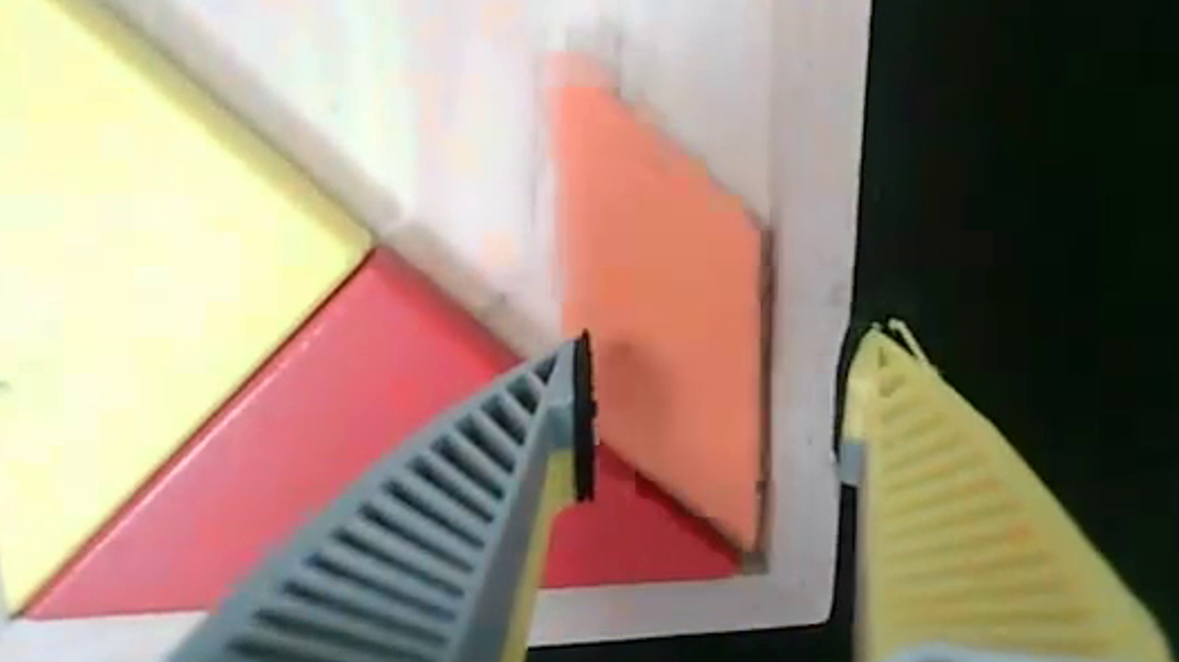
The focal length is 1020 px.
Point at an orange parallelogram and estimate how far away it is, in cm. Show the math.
Pixel: (661, 300)
Endpoints: (562, 306), (765, 298)
Span in the image = √((765 − 562)² + (306 − 298)²) = 203 px
True span ≈ 2.7 cm
Depth = focal length × true span ÷ span in the image = 1020 × 2.7 ÷ 203 = 13.6 cm
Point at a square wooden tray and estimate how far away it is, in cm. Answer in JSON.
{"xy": [835, 32], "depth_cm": 12.3}
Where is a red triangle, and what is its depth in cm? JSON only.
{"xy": [336, 452], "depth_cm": 13.1}
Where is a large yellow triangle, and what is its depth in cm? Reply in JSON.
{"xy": [115, 231], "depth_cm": 12.2}
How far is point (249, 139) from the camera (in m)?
0.121
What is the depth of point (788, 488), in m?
0.139
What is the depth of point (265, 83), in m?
0.120
